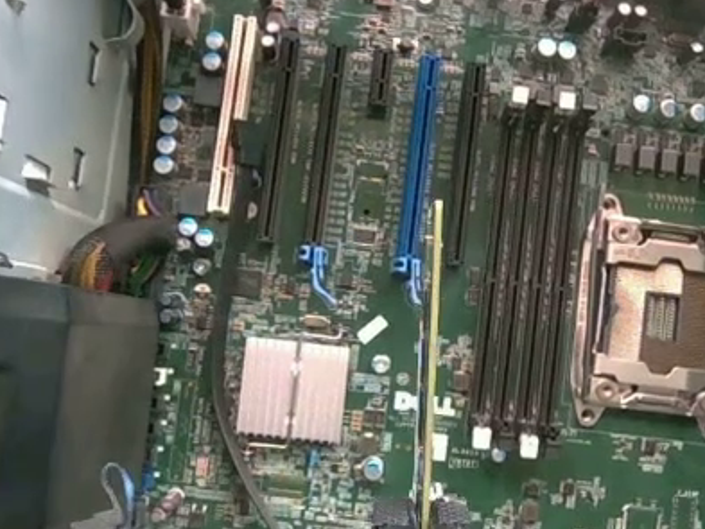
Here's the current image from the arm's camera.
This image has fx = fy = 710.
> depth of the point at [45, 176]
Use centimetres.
The camera is 22.9 centimetres from the point at [45, 176].
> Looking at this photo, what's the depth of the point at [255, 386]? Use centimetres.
The camera is 29.6 centimetres from the point at [255, 386].
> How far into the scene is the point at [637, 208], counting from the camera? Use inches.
Its depth is about 12.4 inches.
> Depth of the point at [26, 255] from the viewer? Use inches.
Its depth is about 8.6 inches.
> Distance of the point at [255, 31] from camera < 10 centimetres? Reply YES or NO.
NO.
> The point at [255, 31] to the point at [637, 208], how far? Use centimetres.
Somewhere around 18.7 centimetres.
